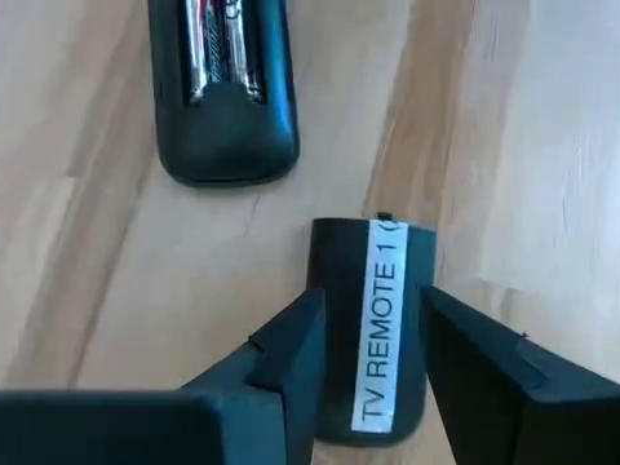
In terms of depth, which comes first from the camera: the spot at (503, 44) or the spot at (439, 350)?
The spot at (439, 350)
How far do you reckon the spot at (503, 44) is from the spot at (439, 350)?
Approx. 12.8 cm
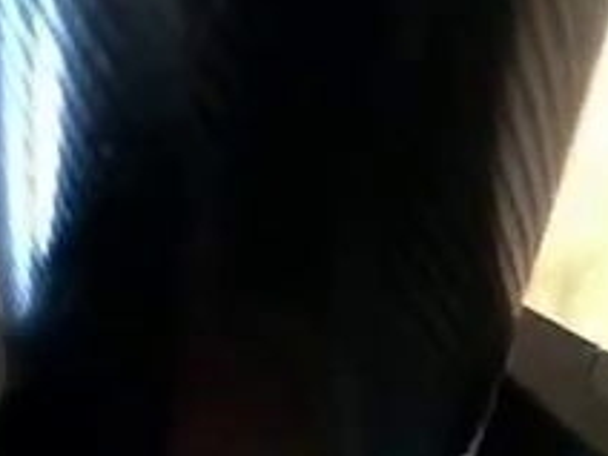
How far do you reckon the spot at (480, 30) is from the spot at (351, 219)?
Approx. 1.3 cm
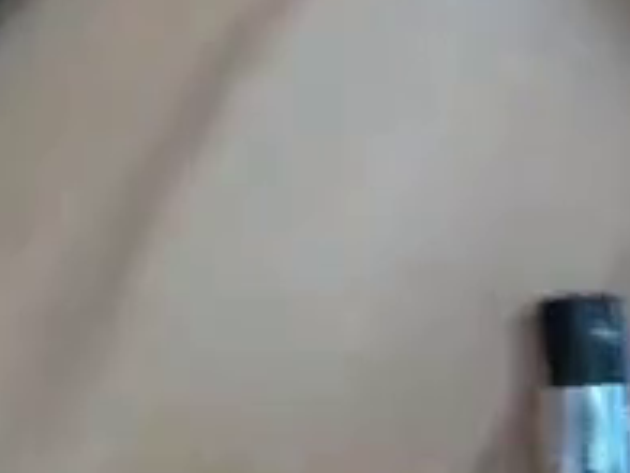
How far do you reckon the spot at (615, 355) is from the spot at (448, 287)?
Approx. 2.9 cm
